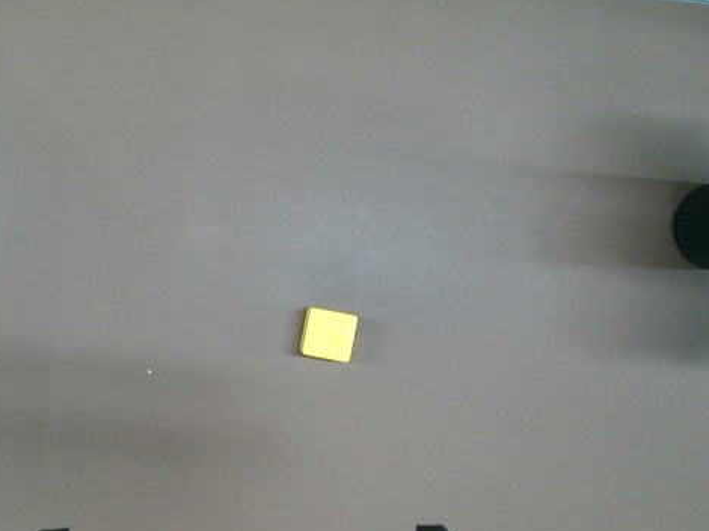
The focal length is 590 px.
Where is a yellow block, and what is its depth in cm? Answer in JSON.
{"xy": [328, 329], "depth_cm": 60.7}
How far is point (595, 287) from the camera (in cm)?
65.0
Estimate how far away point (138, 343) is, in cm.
64.3
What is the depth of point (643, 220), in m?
0.647
